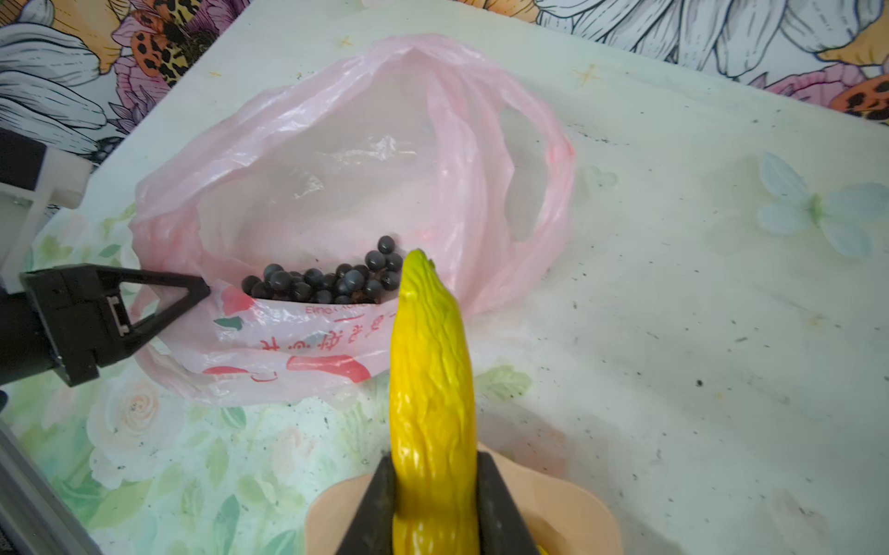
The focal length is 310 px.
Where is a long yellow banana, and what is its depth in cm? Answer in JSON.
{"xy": [430, 390], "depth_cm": 8.7}
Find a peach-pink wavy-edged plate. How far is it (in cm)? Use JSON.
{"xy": [572, 525], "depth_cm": 20.1}
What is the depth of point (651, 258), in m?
0.294
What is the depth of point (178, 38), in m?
0.499
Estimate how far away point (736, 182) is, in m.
0.304
